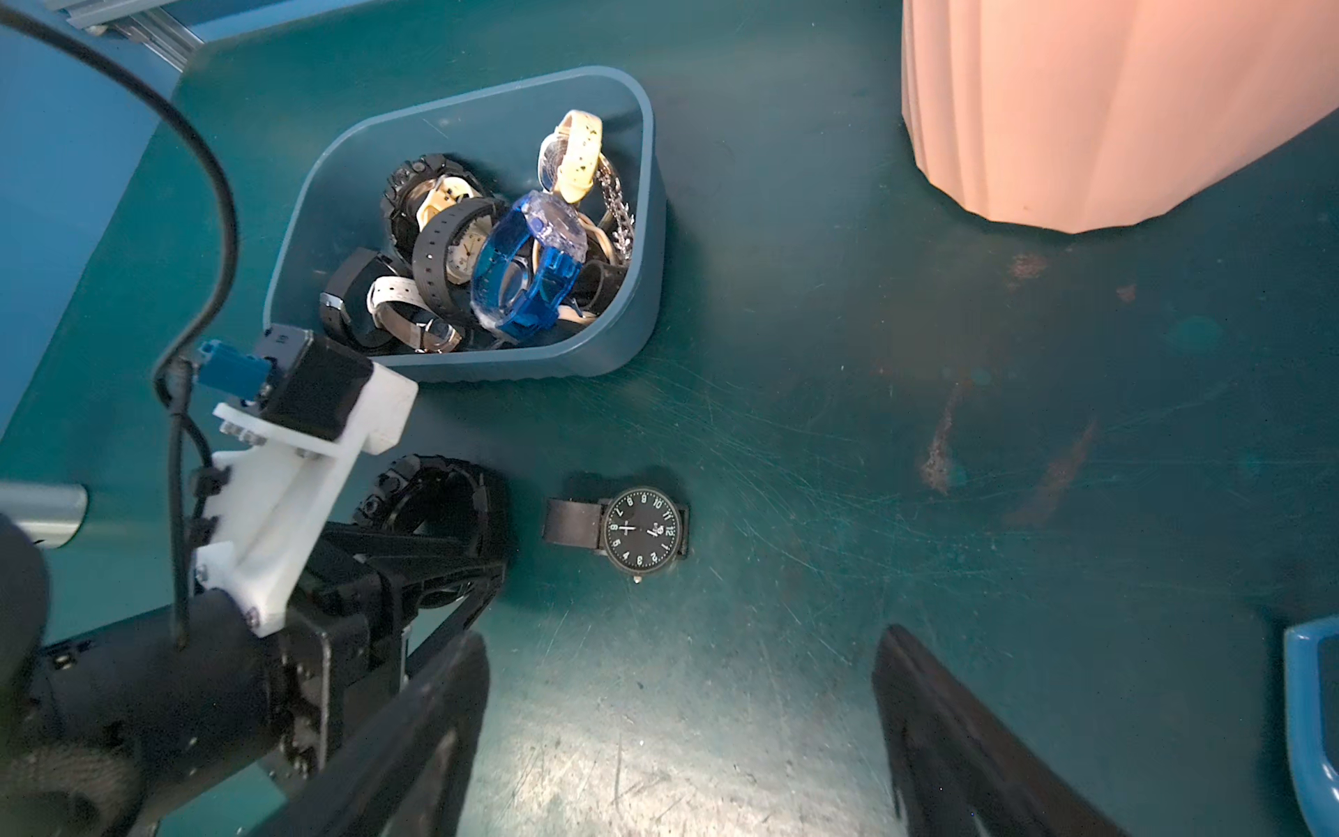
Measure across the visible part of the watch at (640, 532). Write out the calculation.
Real span: about 6.6 cm
Edge pixels: (566, 500), (685, 552)
Apparent span = sqrt((685 - 566)^2 + (552 - 500)^2) = 130 px
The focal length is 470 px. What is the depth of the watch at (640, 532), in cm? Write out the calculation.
Depth = focal length * real span / apparent span = 470 * 6.6 / 130 = 23.9 cm
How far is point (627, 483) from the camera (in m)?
0.26
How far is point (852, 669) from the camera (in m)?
0.21
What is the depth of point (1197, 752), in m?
0.17
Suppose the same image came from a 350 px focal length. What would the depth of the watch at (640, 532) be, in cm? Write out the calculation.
Depth = focal length * real span / apparent span = 350 * 6.6 / 130 = 17.8 cm
